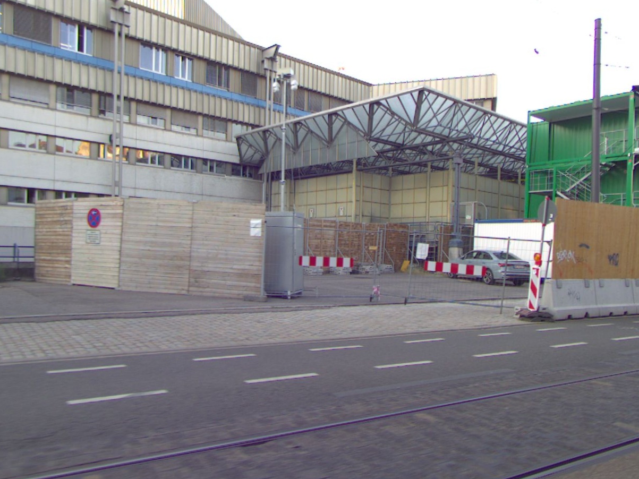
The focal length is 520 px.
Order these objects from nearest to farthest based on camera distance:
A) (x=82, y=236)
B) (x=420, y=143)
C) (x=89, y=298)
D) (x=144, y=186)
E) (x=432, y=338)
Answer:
1. (x=432, y=338)
2. (x=89, y=298)
3. (x=82, y=236)
4. (x=420, y=143)
5. (x=144, y=186)

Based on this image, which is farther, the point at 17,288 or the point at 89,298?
the point at 17,288

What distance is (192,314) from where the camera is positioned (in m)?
11.0

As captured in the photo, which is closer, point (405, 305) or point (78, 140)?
point (405, 305)

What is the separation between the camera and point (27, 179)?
27.9m

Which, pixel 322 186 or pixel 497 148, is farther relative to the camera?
pixel 322 186

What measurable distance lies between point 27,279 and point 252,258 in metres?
7.51

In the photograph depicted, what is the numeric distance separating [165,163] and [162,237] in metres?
21.7

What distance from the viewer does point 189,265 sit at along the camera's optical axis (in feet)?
45.8

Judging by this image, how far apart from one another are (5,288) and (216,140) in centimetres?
2551

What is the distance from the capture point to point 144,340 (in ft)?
27.0

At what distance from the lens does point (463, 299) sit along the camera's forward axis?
1684 cm

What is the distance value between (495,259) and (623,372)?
53.3 ft

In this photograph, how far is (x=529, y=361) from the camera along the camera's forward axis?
25.5ft

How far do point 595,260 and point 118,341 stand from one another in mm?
13144

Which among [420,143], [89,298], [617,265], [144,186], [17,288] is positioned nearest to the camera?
[89,298]

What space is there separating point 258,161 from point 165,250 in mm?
26057

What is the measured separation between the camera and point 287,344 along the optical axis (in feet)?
27.8

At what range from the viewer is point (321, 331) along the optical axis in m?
10.1

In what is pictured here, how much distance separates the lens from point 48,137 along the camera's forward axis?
94.9ft

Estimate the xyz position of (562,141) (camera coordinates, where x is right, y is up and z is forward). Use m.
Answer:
(13.07, 5.08, 29.85)

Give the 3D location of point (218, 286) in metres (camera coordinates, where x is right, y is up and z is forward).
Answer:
(-2.75, -1.23, 13.98)

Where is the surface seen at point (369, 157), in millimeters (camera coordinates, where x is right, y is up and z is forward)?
(3008, 4852, 32964)
